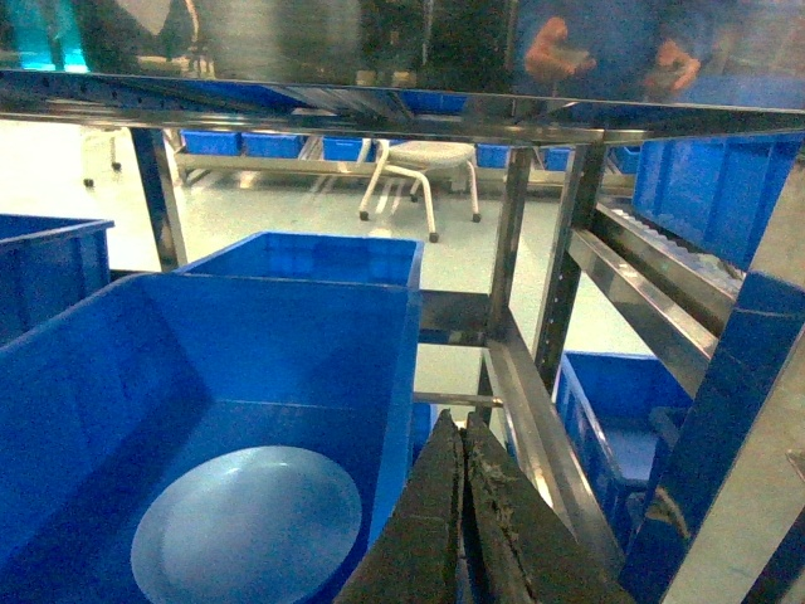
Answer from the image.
How far must the fingertips go to be at the tray at (248, 524)?
Approximately 420 mm
